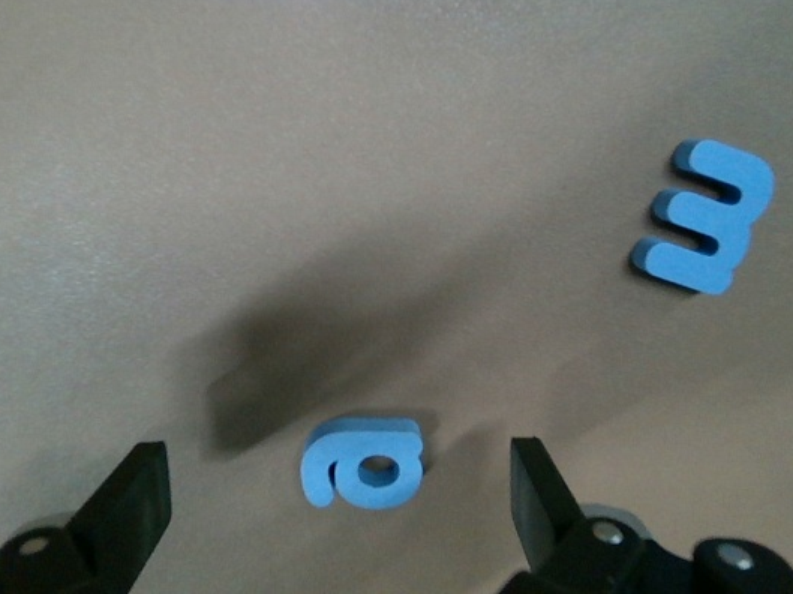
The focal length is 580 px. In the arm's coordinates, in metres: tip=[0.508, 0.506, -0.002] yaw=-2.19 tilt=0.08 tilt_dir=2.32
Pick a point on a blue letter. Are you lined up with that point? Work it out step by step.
Blue letter: pixel (341, 444)
Going straight down, the gripper lands at: (341, 447)
Gap right in the image ≈ 0.001 m
Gap up in the image ≈ 0.007 m
Image right, in the arm's axes = (cos(yaw), sin(yaw)) = (cos(-2.19), sin(-2.19)) = (-0.580, -0.814)
Image up, in the arm's axes = (-sin(yaw), cos(yaw)) = (0.814, -0.580)
Move = gap right × image right + gap up × image up = 0.001 × (-0.580, -0.814) + 0.007 × (0.814, -0.580) = (0.005, -0.005) m
Goal = tip + move = (0.508, 0.506) + (0.005, -0.005) = (0.513, 0.501) m
Length of the move = √(0.005² + (-0.005)²) = 0.007 m
Lined up (within 0.02 m)? 0.007 < 0.02, so yes
